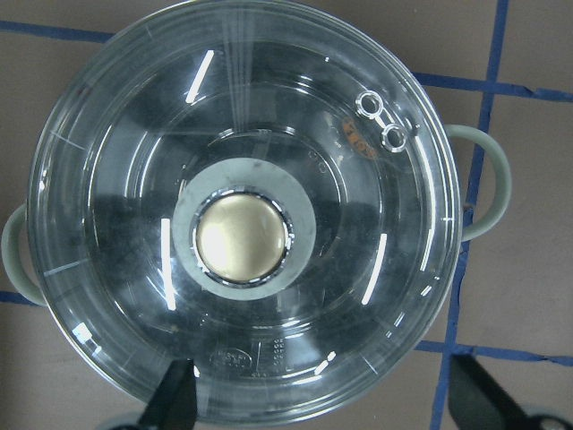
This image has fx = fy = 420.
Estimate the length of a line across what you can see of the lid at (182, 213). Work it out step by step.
Real span ≈ 24.2 cm
Opposite edges: (29, 218), (458, 206)
Span in the image = sqrt((458 - 29)^2 + (218 - 206)^2) = 429 px
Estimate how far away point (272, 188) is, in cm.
19.3
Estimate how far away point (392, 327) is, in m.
0.25
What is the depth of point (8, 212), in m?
0.37
